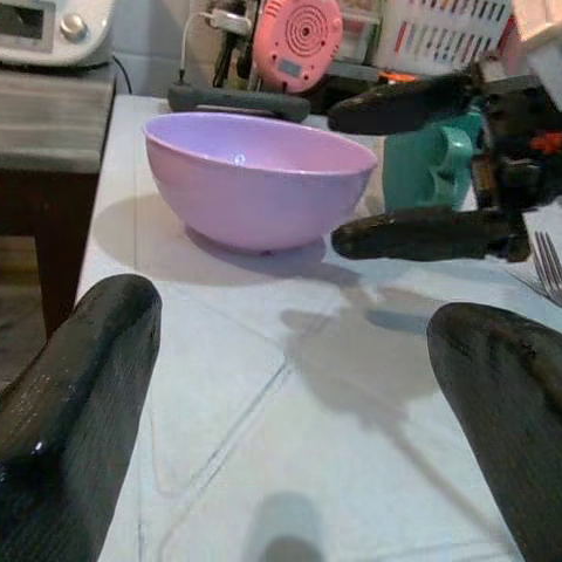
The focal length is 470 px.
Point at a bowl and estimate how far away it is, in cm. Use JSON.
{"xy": [260, 184], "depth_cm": 23.8}
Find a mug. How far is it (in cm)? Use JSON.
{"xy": [426, 160], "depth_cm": 32.0}
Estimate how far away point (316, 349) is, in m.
0.22
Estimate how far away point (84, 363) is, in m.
0.07
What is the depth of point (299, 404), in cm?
18.8
